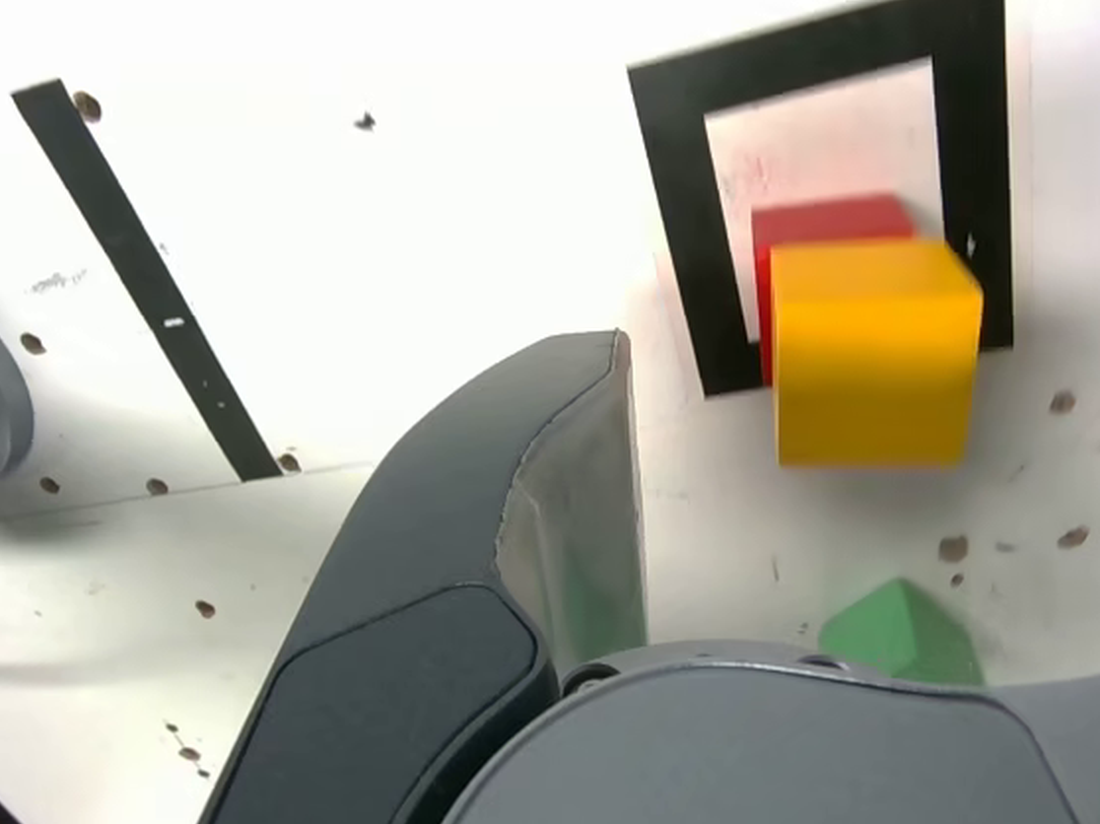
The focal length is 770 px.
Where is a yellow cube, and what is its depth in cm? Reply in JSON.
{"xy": [876, 345], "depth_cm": 15.7}
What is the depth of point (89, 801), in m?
0.447
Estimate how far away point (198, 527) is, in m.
0.323
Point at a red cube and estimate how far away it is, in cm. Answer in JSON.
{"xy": [832, 227], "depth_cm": 19.9}
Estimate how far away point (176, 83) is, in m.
0.231
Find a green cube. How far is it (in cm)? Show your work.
Position in the image: (899, 631)
Edges: (843, 609), (975, 654)
Size in pixels = √((975 - 843)² + (654 - 609)²) = 139 px
Real size ≈ 4.9 cm
Depth = focal length × real size / size in pixels = 770 × 4.9 / 139 = 27.1 cm
